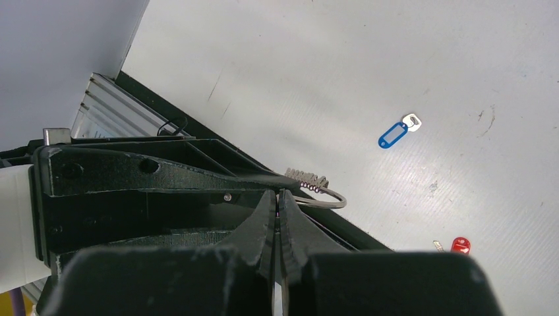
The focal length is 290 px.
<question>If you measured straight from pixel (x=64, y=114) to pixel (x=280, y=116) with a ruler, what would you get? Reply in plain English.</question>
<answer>47.0 centimetres or so.</answer>
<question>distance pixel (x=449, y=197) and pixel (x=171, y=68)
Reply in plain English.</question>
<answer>Looks like 51.9 centimetres.</answer>
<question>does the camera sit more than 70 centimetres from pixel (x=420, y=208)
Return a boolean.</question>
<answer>False</answer>
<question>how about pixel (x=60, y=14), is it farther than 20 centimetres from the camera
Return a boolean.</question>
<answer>True</answer>
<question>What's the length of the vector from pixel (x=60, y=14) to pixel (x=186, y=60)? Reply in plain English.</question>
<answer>Around 21.2 centimetres.</answer>
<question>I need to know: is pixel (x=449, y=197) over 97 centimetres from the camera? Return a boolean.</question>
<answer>False</answer>
